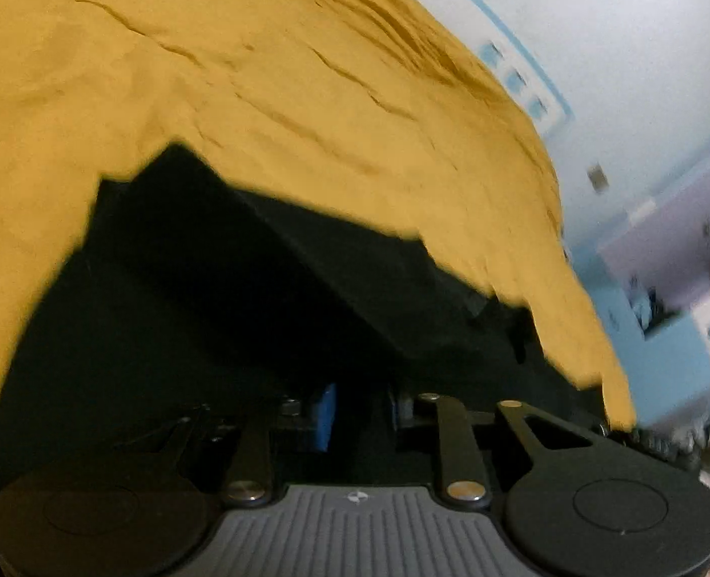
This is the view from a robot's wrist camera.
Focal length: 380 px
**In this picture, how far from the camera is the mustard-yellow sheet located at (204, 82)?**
24.5cm

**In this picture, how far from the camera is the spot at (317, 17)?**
71.0cm

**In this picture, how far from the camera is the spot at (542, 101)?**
142.4cm

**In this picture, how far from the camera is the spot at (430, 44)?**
103.9cm

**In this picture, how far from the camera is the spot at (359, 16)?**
90.9cm

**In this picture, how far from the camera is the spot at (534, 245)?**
76.8cm

